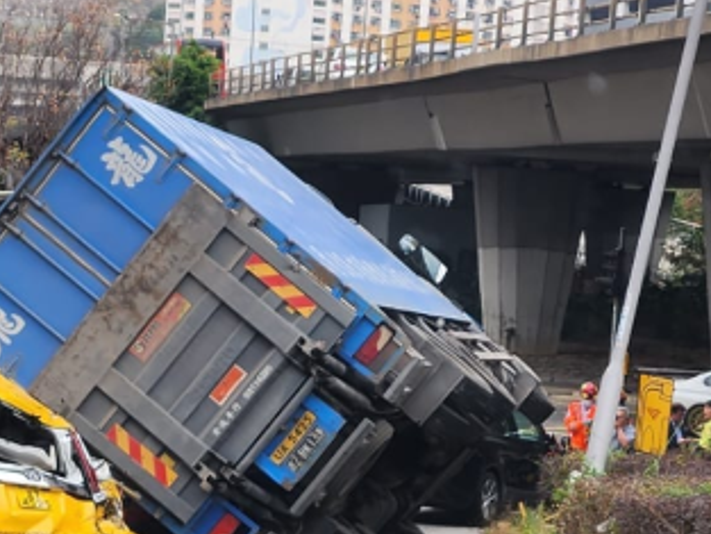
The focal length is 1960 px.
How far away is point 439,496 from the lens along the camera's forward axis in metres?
22.8

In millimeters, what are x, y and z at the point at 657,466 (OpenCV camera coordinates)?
(2451, 1626, 16093)

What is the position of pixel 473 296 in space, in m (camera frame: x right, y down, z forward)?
(4.31, 1.08, 72.10)

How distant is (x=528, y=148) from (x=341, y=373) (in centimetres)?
3530

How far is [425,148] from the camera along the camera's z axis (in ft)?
180

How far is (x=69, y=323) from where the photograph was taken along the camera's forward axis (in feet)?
51.1

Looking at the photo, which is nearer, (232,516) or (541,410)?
(232,516)

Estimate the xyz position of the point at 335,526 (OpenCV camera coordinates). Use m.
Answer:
(-0.16, 2.09, 15.79)

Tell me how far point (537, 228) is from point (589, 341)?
8.01m

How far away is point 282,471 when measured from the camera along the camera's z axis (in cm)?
1511

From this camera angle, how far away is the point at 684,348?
6464cm

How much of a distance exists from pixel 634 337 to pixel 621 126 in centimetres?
2330

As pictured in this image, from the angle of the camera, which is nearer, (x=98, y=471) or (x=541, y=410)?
(x=98, y=471)

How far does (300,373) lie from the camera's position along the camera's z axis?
15.1 m

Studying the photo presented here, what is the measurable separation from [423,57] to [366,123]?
6314mm

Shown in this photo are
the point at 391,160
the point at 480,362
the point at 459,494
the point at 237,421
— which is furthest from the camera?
the point at 391,160

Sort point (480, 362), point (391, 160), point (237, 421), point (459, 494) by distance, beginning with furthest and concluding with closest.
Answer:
point (391, 160)
point (459, 494)
point (480, 362)
point (237, 421)

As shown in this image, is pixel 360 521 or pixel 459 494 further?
pixel 459 494

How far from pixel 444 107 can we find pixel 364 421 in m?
37.4

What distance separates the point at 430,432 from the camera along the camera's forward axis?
635 inches

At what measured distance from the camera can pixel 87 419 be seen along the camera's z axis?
15381 millimetres

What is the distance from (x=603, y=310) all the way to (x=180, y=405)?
5351 centimetres

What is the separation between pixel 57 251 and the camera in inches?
622
